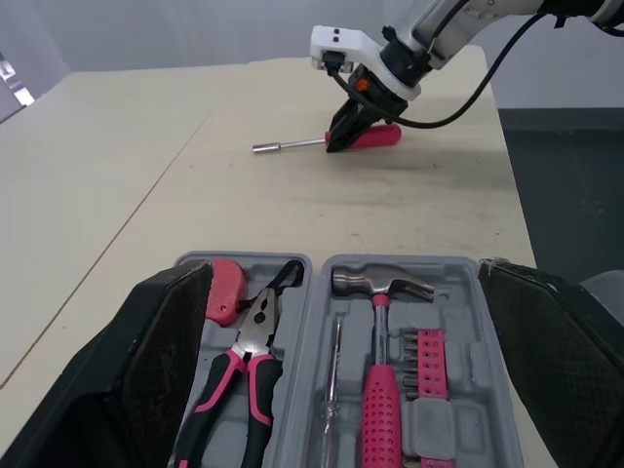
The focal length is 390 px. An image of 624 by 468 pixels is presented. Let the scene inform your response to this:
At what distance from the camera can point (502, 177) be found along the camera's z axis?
37.9cm

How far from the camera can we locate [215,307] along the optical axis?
28.5cm

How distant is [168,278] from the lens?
0.082 meters

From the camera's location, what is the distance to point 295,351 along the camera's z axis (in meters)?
0.251

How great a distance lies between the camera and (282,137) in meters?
0.487

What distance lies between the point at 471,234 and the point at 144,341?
31.5 cm

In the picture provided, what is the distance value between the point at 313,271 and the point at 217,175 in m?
0.195

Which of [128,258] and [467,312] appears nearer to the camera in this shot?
[467,312]

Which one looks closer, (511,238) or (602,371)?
(602,371)

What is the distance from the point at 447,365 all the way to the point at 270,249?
0.182 metres

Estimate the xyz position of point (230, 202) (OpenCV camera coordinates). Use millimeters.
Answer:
(-89, -37, 412)

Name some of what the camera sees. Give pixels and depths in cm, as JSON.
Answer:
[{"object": "tool case", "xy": [464, 350], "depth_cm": 24.2}]

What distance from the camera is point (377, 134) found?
0.432 meters

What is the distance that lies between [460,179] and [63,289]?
39.7 centimetres

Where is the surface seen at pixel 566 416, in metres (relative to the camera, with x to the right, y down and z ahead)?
(0.045, 0.032, 0.068)

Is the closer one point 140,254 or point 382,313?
point 382,313

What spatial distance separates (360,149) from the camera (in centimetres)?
44.4

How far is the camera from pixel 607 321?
6.5cm
